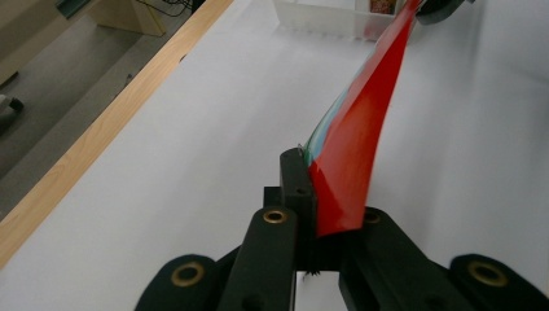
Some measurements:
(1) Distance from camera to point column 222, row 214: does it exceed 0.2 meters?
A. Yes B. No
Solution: A. Yes
